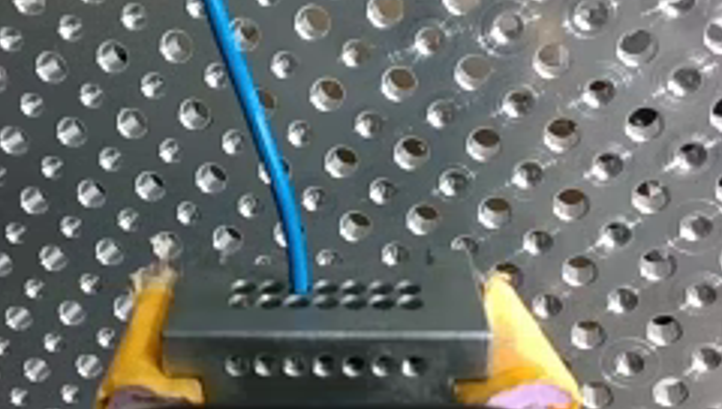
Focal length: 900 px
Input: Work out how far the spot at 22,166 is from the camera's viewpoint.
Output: 27.4 cm
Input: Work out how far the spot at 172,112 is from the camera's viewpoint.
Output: 25.8 cm
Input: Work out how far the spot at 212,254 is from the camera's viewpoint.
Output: 27.4 cm
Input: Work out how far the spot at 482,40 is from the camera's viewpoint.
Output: 23.5 cm
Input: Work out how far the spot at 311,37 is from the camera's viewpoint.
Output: 24.2 cm
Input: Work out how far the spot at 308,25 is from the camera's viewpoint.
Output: 24.2 cm
